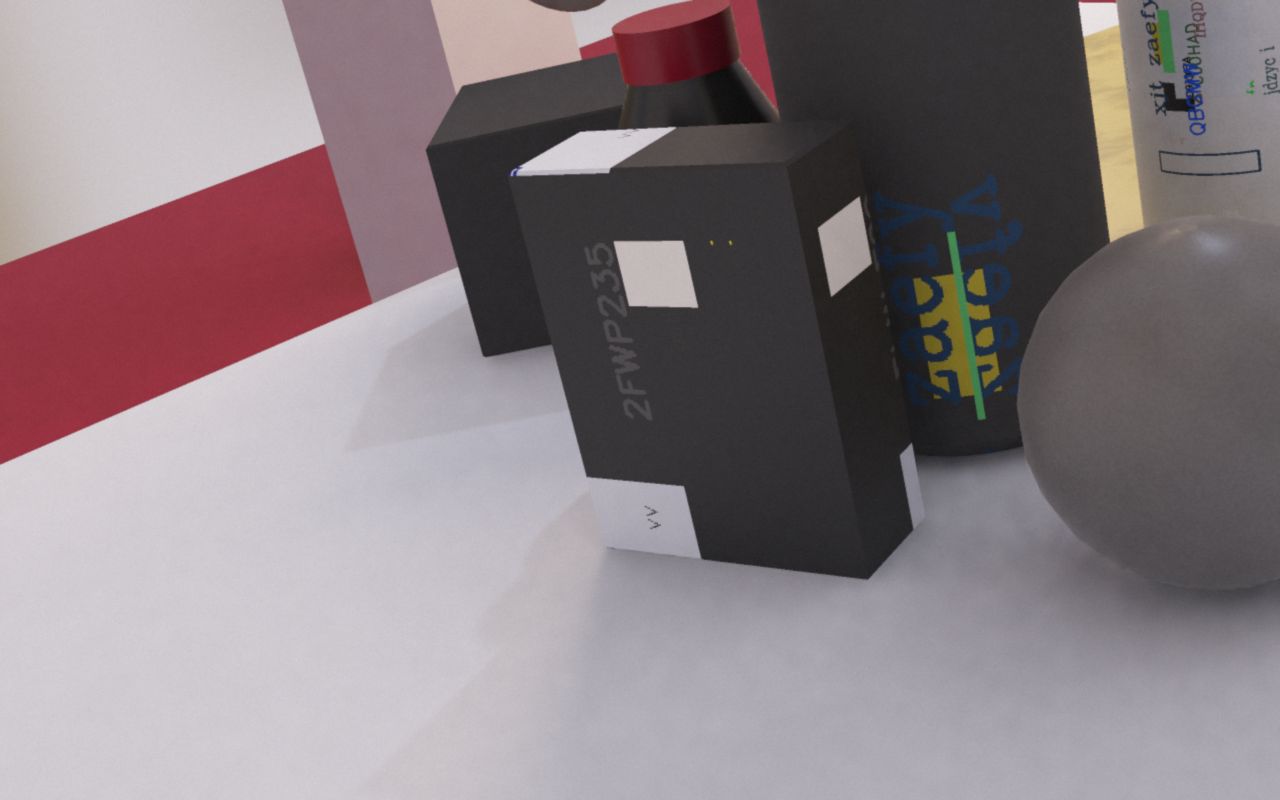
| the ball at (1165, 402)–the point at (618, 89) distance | 273 millimeters |
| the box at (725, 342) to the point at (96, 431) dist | 285 millimeters |
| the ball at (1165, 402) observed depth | 315 millimeters |
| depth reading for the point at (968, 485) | 416 millimeters |
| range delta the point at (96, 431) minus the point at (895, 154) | 191 millimeters |
